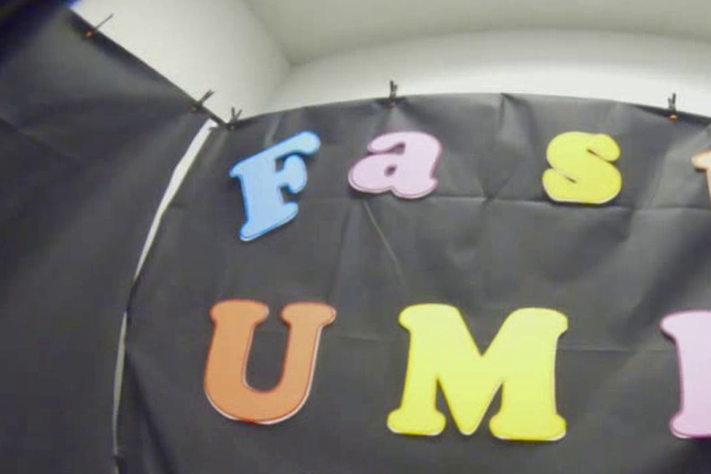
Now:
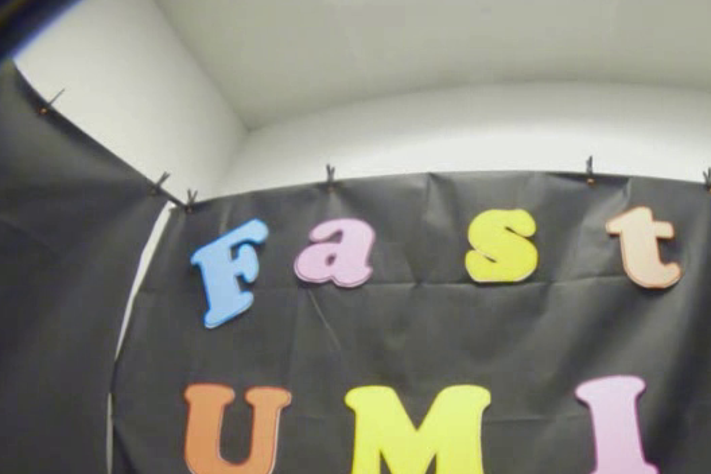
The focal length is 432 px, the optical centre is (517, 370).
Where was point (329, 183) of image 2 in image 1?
[391, 99]
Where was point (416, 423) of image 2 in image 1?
[481, 348]
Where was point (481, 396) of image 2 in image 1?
[557, 321]
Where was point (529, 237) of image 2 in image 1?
[613, 162]
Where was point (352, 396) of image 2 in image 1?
[407, 315]
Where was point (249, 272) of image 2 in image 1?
[296, 183]
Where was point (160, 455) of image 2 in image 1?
[176, 382]
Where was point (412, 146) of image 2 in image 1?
[479, 75]
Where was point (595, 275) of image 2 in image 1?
[682, 206]
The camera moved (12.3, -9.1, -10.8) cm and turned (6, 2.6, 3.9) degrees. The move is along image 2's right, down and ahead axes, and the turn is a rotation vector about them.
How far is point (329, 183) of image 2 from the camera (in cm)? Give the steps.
Same point in image 1: (391, 99)
Lens distortion: too large to triangulate
Depth ≈ 114.4 cm
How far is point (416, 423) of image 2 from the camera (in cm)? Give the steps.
Same point in image 1: (481, 348)
Lens distortion: too large to triangulate
Depth ≈ 98.2 cm
